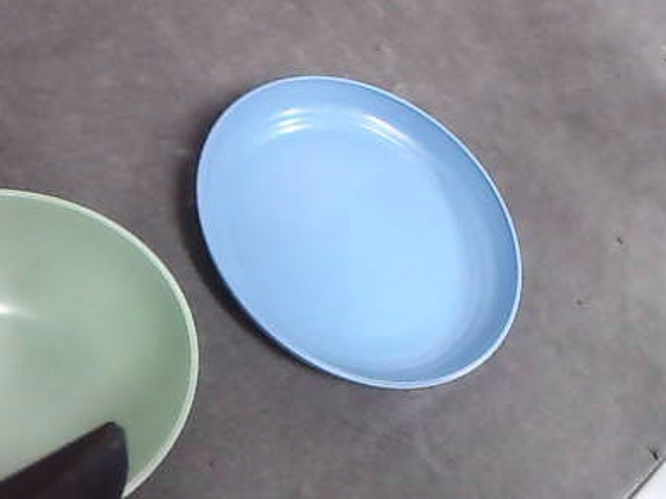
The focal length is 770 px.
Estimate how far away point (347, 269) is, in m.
0.432
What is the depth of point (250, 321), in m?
0.393
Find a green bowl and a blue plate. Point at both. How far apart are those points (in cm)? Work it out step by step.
Green bowl: pixel (26, 326), depth ≈ 33.8 cm
Blue plate: pixel (359, 229), depth ≈ 44.7 cm
Gap in the image plane ≈ 14.5 cm
Depth gap = 44.7 - 33.8 = 10.9 cm
Straight-line distance = √(gap in the image plane² + depth gap²) = √(14.5² + 10.9²) = 18.1 cm
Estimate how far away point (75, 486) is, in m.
0.106
